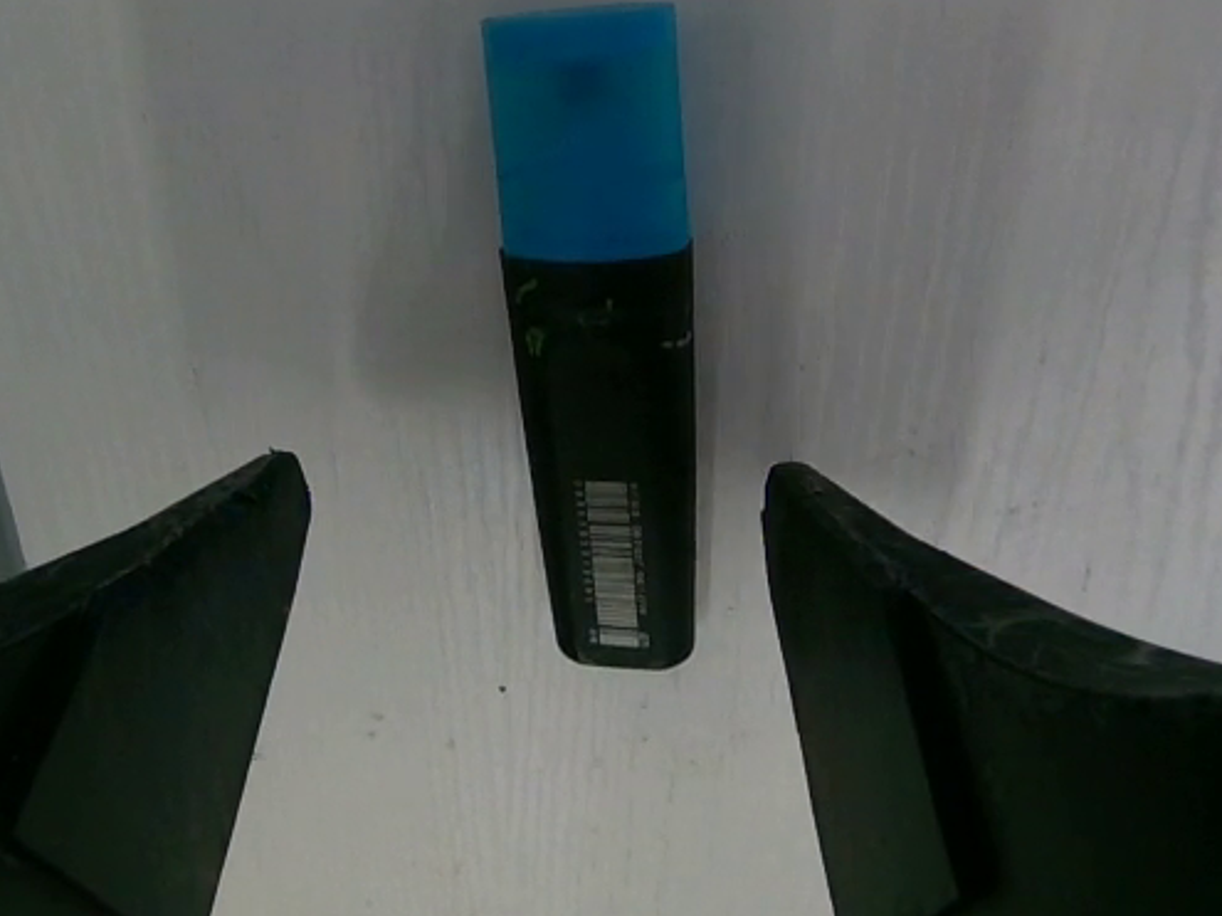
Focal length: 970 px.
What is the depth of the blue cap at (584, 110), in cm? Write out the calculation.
Real span ≈ 3.2 cm
Edge pixels: (578, 11), (595, 260)
Span in the image = √((595 - 578)² + (260 - 11)²) = 250 px
Distance from the camera = focal length · real span / span in the image = 970 · 3.2 / 250 = 12.4 cm
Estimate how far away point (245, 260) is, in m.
0.164
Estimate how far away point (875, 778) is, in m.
0.094
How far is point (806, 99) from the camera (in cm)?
13.5
